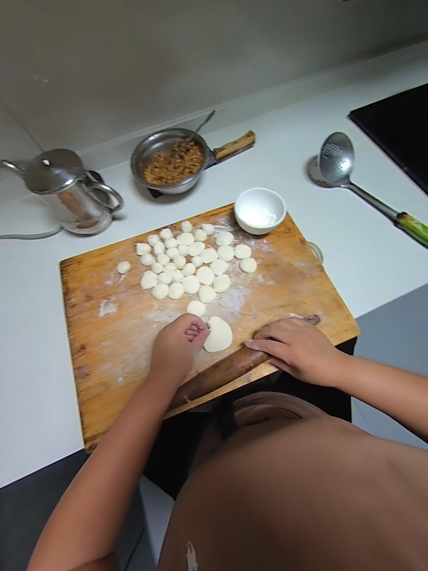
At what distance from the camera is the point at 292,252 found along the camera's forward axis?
44.7 cm

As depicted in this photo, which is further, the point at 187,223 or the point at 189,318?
the point at 187,223

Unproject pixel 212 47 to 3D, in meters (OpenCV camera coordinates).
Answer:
(-0.004, -0.769, 0.696)

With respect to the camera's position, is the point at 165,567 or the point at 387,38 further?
the point at 387,38

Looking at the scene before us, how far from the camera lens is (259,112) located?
68.3cm

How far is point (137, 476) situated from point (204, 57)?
1096mm

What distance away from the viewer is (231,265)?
436 mm

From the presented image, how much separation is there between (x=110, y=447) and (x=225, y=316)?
0.246 metres

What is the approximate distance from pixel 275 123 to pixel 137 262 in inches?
25.13

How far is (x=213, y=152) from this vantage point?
1.811 ft

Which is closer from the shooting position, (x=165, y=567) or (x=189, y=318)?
(x=165, y=567)

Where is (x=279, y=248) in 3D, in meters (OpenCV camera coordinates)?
(0.136, -0.077, 0.448)

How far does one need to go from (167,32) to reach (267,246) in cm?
78.0

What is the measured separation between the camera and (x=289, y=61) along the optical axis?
0.649m

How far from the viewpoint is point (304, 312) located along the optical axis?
401 mm

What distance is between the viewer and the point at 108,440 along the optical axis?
0.269 meters

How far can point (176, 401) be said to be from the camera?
1.077 ft

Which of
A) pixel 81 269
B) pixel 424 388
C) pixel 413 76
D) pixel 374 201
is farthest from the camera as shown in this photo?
pixel 413 76

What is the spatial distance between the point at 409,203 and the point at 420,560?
2.171 ft

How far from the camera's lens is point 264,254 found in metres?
0.445

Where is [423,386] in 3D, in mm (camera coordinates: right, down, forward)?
(288, 139, 296)

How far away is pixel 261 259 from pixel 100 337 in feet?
1.118

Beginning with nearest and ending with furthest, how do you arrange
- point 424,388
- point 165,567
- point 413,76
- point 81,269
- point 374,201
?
point 165,567
point 424,388
point 81,269
point 374,201
point 413,76
